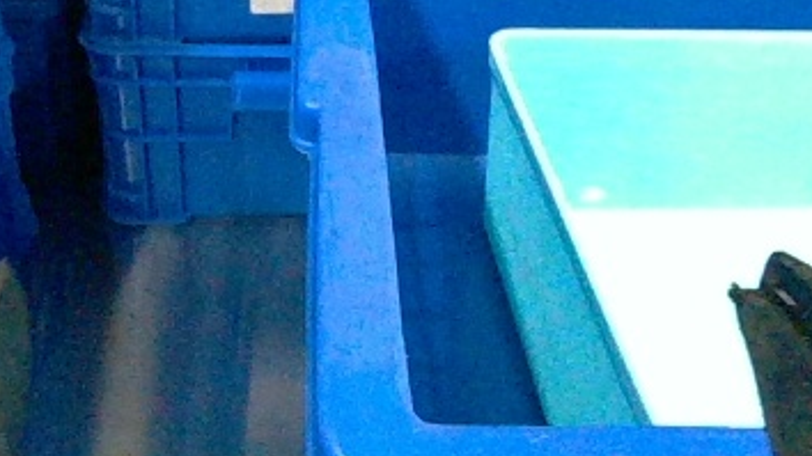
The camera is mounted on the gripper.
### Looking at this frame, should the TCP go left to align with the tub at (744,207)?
no

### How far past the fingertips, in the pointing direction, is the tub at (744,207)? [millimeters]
~309 millimeters

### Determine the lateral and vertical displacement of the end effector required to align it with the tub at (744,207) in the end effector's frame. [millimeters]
222 millimeters right, 229 millimeters down

